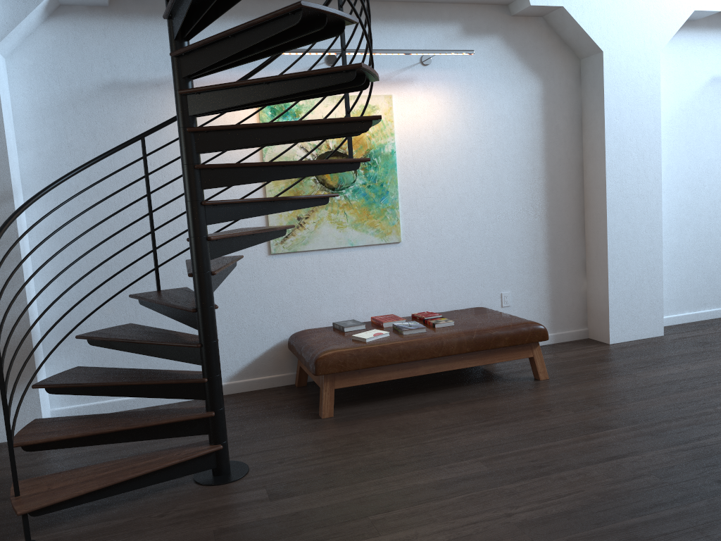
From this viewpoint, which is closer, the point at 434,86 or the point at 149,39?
the point at 149,39

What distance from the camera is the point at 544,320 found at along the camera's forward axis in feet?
18.7

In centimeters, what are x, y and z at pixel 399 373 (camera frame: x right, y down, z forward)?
(27, 72, 436)

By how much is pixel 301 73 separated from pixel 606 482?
95.8 inches

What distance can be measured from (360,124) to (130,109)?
212 centimetres

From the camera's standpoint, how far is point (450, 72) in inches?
205

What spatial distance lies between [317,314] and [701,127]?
13.7ft

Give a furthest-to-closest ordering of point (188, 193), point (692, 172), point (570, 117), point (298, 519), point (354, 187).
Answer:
point (692, 172)
point (570, 117)
point (354, 187)
point (188, 193)
point (298, 519)

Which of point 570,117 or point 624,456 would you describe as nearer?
point 624,456

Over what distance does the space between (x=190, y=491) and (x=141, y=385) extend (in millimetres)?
620

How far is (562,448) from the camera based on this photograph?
3.45 m

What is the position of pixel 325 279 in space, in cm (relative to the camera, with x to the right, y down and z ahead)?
(-28, 7, 504)

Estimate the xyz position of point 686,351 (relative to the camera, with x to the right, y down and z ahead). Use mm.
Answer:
(2720, 672, 5204)

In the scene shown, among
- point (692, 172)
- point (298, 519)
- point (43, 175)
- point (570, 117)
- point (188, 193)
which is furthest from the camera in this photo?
point (692, 172)

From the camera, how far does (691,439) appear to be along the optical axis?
346 cm

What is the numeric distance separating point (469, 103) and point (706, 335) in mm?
3006

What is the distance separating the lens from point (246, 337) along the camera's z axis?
488 centimetres

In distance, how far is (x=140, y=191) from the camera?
4.55 m

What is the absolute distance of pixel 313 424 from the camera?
409 centimetres

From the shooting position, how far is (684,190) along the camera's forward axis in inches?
239

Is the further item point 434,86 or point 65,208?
point 434,86

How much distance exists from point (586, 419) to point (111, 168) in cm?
363

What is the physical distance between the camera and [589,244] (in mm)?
5720
